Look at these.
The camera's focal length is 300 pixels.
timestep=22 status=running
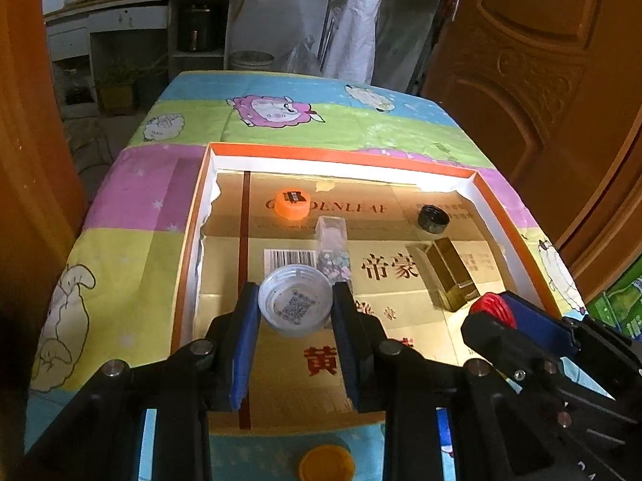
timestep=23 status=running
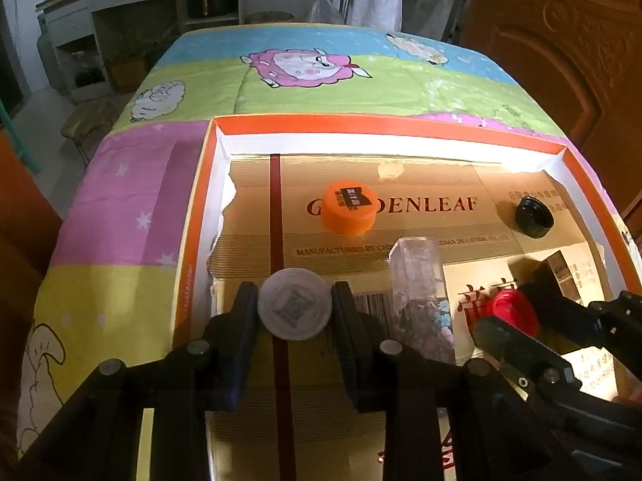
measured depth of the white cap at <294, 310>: 0.114 m.
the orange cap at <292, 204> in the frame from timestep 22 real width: 0.031 m.
